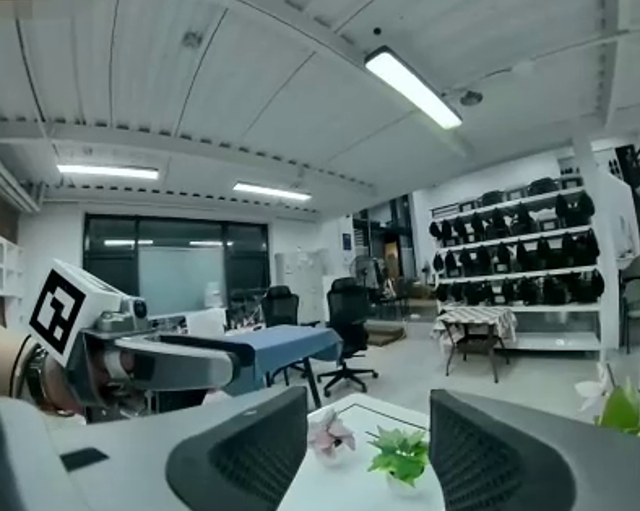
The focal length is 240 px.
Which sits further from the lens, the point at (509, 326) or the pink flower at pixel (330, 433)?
point at (509, 326)
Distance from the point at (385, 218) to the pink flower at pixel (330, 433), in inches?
231.0
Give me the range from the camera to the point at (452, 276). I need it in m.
2.919
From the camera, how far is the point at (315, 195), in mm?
4752
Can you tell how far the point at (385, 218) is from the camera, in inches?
230.8
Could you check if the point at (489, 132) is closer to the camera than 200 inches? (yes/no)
Yes
